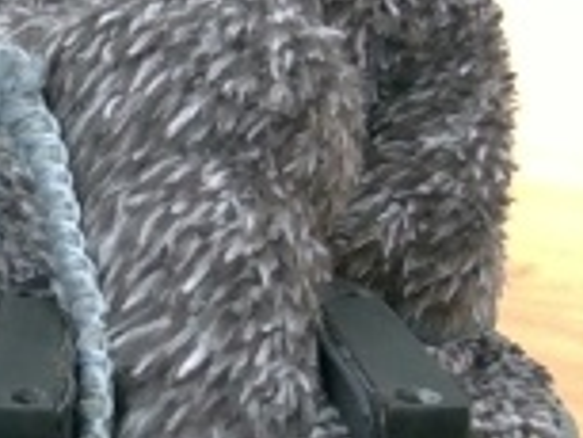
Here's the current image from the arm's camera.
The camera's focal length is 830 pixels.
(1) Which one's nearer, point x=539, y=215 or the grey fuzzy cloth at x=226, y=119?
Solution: the grey fuzzy cloth at x=226, y=119
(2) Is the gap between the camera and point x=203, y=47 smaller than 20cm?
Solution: yes
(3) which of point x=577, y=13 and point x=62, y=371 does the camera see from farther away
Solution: point x=577, y=13
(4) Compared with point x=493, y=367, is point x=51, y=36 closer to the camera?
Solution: yes
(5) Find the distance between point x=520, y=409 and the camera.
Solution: 10.4cm
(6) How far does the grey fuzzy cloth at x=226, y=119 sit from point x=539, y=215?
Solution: 28.0cm
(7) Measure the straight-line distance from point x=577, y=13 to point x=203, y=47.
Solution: 43.6cm
